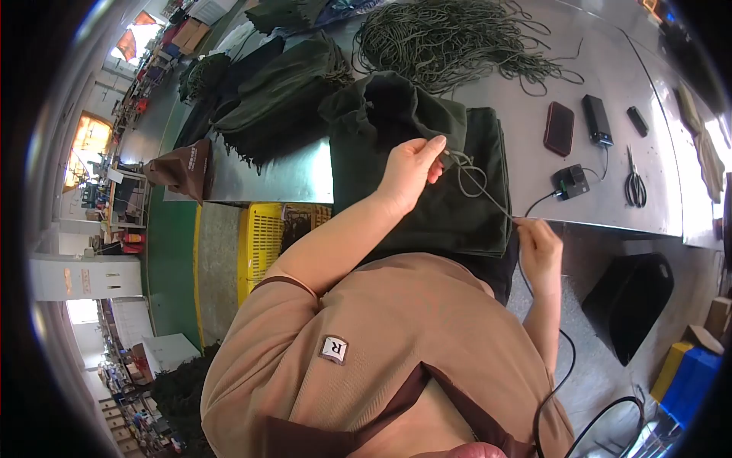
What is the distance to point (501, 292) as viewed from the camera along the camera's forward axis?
48.1cm

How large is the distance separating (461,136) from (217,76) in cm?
116.9

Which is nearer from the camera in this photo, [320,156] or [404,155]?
[404,155]

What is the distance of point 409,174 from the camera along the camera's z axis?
307 millimetres

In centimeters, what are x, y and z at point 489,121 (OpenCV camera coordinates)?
(20.9, -21.7, 41.0)

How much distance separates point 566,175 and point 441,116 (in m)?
0.327

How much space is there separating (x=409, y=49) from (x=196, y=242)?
6.867ft

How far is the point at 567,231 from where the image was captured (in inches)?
36.42

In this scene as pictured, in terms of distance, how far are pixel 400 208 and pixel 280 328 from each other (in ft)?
0.707

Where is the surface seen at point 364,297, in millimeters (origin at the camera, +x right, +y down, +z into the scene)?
(-26, 82, 266)

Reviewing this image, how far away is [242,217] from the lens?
4.456 ft

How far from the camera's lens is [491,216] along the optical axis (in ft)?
1.429

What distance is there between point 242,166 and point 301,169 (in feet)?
0.853

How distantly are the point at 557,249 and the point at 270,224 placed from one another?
49.68 inches

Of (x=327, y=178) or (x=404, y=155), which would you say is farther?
(x=327, y=178)

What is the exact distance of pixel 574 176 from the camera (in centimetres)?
40.2

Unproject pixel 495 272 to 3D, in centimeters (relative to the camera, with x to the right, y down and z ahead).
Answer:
(24.2, 10.0, 47.5)

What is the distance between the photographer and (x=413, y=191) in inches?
12.54

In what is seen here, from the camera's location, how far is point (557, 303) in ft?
0.974

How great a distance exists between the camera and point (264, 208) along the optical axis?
1060 mm
